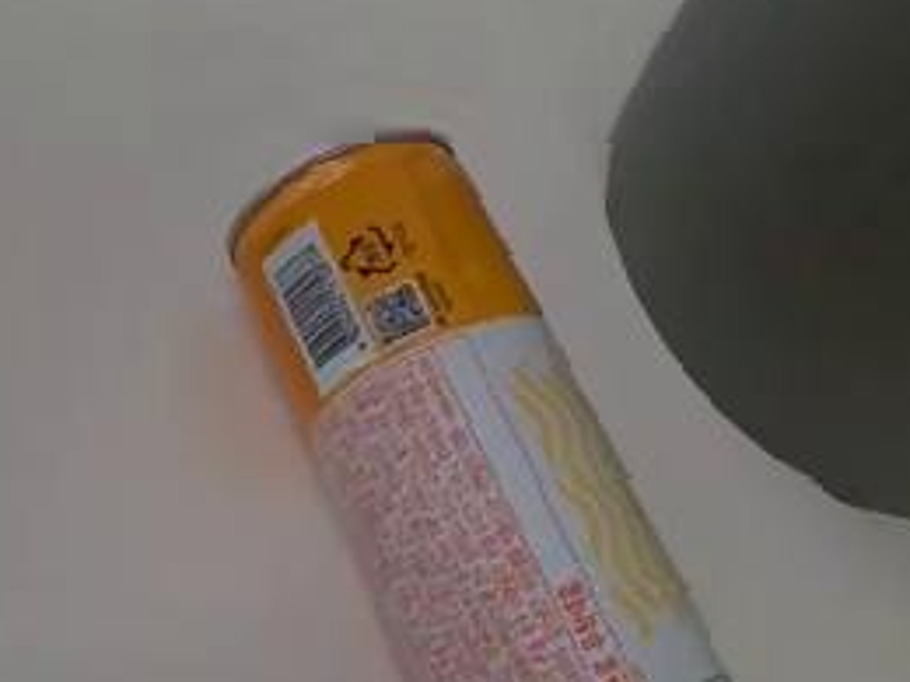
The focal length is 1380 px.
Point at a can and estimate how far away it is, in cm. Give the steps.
Location: (484, 487)
Opposite edges: (352, 542), (598, 423)
Span in pixels = √((598 - 352)² + (542 - 423)²) = 273 px
Real span ≈ 5.1 cm
Distance = focal length · real span / span in pixels = 1380 · 5.1 / 273 = 25.8 cm
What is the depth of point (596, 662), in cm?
22.8
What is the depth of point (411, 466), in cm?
24.6
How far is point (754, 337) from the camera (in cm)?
31.2
